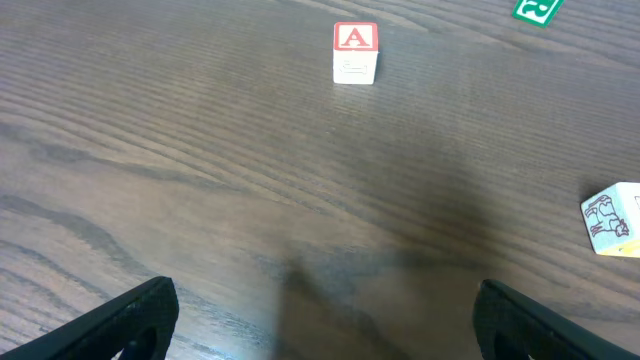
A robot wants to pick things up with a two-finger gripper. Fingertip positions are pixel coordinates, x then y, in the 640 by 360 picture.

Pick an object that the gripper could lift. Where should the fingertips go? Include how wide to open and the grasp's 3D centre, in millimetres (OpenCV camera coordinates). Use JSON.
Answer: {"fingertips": [[318, 62], [389, 63]], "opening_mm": 52, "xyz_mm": [24, -87, 241]}

